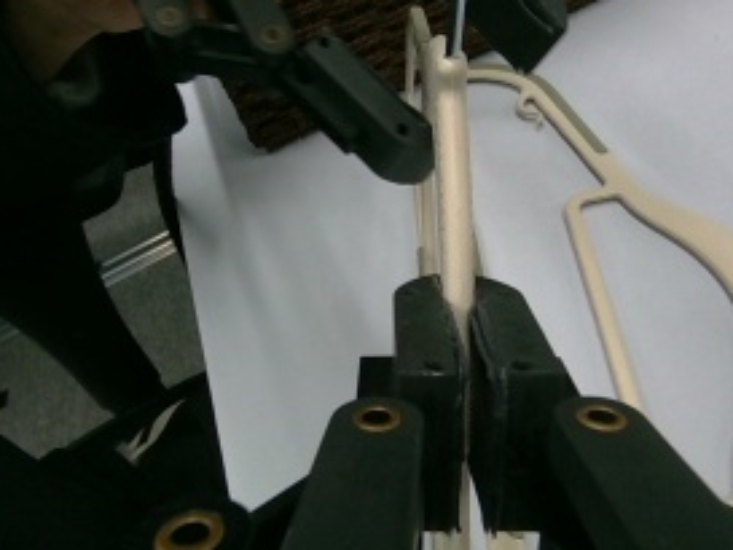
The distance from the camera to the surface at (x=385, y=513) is 55 millimeters.
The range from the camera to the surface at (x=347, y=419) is 72 millimeters.
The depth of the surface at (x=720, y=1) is 336 millimeters.
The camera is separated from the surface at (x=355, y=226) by 316 millimeters.
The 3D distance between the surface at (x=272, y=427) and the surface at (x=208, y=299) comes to 95 millimeters.
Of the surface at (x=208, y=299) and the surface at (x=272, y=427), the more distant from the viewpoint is the surface at (x=208, y=299).
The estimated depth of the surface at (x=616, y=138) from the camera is 294 millimeters.
